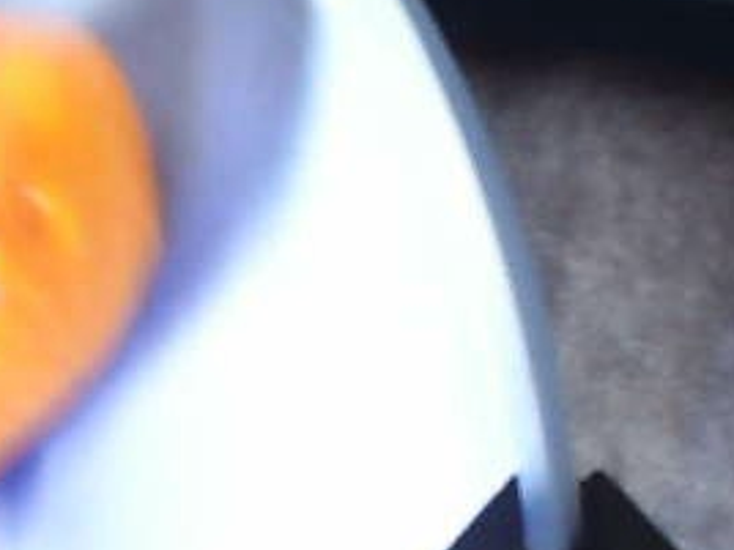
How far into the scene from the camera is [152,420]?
153 millimetres

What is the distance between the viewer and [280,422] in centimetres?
14.0

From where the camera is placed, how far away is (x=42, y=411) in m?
0.144

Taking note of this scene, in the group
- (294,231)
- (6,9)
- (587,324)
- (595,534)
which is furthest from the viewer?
(587,324)

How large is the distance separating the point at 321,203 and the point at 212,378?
28 millimetres

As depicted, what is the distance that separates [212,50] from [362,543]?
2.16 inches

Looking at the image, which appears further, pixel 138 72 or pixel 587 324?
pixel 587 324

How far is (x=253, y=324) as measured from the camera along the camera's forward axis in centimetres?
14.0

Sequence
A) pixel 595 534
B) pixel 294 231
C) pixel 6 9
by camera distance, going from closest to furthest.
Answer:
pixel 595 534, pixel 294 231, pixel 6 9

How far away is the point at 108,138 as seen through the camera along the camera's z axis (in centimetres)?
13.3

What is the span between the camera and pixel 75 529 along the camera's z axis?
163 millimetres

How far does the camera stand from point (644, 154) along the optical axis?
0.572ft

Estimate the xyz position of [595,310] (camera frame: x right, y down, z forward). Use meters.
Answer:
(0.034, 0.005, 0.183)

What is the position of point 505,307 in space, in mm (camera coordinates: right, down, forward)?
(10, 3, 92)

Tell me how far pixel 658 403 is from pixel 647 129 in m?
0.040

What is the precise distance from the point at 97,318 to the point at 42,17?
0.039m

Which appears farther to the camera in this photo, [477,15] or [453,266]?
[477,15]

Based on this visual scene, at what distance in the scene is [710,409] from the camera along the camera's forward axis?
0.171 metres

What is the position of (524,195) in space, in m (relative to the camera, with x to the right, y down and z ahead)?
(0.024, -0.012, 0.191)

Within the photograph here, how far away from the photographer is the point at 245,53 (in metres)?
0.131
